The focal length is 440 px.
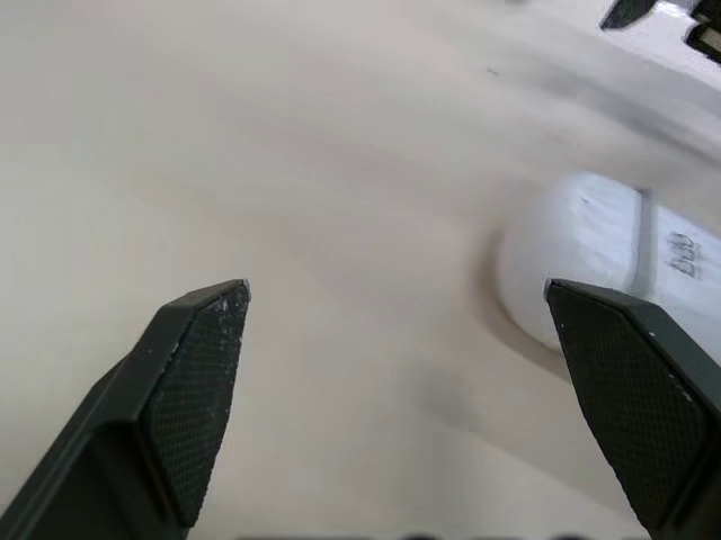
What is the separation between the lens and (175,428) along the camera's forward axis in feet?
0.208

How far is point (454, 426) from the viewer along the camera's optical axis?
0.119m

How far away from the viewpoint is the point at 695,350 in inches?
2.60

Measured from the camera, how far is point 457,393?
0.417ft

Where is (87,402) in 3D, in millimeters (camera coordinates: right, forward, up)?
(-38, 60, -18)

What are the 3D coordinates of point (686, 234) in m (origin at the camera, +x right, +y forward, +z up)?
(0.113, 0.150, 0.013)

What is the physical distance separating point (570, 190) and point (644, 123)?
185mm

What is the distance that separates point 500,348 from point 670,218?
0.256 feet

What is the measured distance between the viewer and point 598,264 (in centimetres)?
13.5

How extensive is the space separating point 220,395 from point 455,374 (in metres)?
0.075

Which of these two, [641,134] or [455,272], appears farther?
[641,134]

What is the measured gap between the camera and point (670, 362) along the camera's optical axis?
6.4 centimetres

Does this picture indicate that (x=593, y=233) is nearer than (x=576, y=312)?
No

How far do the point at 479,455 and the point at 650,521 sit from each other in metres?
0.050

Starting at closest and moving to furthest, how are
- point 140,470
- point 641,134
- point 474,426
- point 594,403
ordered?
point 140,470 → point 594,403 → point 474,426 → point 641,134

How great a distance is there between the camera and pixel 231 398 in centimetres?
9.0

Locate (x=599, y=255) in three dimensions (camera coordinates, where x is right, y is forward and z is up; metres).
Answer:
(0.074, 0.136, 0.005)

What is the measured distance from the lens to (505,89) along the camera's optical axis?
0.266m

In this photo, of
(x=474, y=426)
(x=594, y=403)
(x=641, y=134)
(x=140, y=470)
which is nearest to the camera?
(x=140, y=470)

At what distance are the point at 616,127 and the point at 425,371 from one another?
0.763 ft

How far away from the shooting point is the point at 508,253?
0.153 meters

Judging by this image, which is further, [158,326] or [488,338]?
[488,338]
